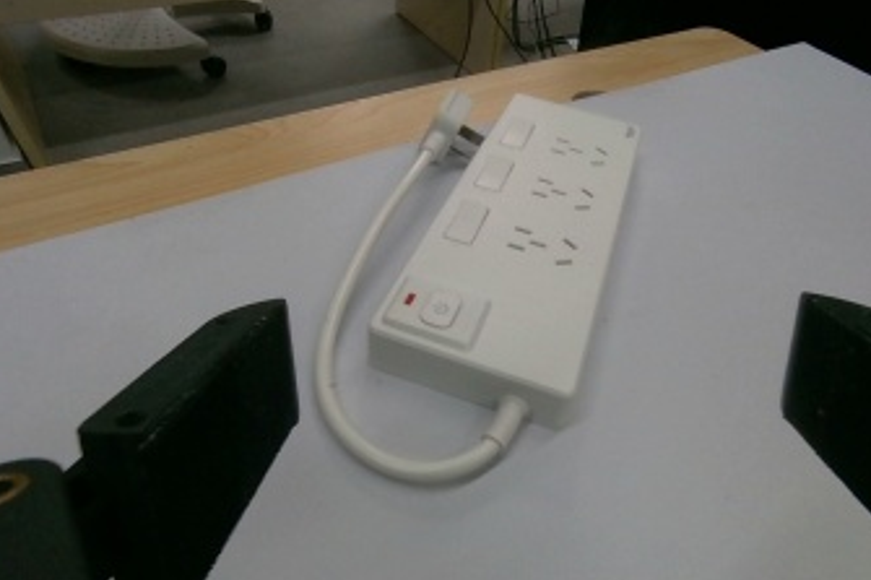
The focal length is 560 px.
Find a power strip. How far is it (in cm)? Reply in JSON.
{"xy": [487, 313], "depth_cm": 23.5}
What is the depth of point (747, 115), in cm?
43.5
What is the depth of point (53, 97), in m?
1.482
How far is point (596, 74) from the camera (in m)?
0.499
